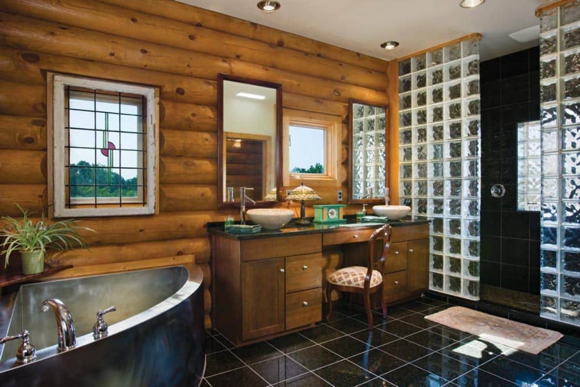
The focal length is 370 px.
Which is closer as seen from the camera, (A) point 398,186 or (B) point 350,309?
(B) point 350,309

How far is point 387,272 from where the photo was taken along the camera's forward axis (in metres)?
3.54

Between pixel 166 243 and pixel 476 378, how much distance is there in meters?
2.31

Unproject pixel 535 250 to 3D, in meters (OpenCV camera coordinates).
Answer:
(2.66, 0.62, 4.02)

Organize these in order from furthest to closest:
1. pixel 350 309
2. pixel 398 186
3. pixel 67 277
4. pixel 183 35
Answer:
pixel 398 186, pixel 350 309, pixel 183 35, pixel 67 277

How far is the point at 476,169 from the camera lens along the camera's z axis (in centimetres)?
360

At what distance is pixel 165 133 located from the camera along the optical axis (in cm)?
289

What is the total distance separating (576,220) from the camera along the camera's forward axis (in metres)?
2.83

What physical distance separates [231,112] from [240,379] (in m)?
2.05

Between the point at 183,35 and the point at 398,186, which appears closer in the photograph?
the point at 183,35

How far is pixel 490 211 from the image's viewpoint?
4422 mm

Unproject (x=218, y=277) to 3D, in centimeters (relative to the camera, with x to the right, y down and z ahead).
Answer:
(-57, 68, 298)

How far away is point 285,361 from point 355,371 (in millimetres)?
466

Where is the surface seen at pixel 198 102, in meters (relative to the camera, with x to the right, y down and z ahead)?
(-0.75, -0.75, 3.05)

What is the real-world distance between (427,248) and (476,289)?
0.58 meters

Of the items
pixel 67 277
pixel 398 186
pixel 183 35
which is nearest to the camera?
pixel 67 277

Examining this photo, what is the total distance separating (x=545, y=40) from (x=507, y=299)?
243 cm

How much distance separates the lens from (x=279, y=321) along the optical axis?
2832mm

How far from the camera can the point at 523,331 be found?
9.82ft

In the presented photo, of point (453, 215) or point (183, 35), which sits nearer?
point (183, 35)

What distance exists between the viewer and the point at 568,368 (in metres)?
2.42

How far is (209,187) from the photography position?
310 centimetres

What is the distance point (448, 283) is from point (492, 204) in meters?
1.25
